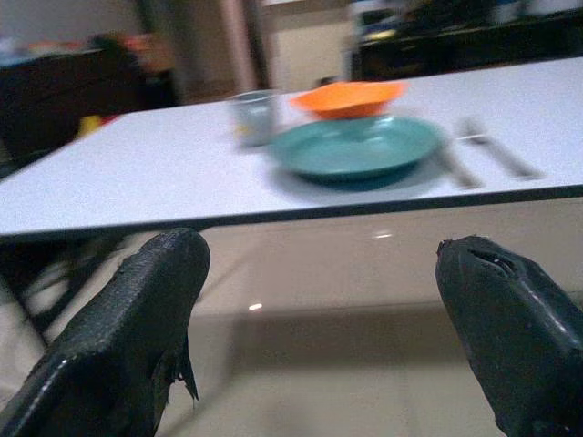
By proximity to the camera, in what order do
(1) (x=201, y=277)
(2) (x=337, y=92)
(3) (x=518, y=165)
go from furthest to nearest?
1. (2) (x=337, y=92)
2. (3) (x=518, y=165)
3. (1) (x=201, y=277)

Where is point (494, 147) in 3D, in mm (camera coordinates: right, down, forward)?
(269, -98, 500)

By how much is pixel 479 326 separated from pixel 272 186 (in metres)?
0.421

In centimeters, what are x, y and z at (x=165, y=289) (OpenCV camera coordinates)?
(-2.5, 1.3, 7.2)

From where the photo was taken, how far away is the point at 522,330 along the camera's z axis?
6.8 centimetres

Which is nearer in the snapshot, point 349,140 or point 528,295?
point 528,295

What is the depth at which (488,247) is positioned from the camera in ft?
0.272

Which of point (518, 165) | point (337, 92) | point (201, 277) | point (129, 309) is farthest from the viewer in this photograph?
point (337, 92)

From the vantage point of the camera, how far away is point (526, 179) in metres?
0.418

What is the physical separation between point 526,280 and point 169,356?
68 mm

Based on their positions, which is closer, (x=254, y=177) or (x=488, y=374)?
(x=488, y=374)

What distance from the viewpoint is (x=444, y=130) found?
581mm

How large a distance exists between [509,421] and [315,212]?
361 mm

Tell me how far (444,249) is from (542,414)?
4.1 centimetres

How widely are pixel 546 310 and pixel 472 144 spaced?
0.513 m

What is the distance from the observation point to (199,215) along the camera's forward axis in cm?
44.6

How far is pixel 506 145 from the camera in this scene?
1.642 feet

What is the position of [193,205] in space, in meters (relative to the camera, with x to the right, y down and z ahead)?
(-0.128, -0.018, 0.473)

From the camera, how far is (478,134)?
0.544 meters

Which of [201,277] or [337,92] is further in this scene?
[337,92]

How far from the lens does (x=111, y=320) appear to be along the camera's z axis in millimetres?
62

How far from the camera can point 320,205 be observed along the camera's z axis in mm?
430

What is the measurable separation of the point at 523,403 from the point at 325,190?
39.8cm
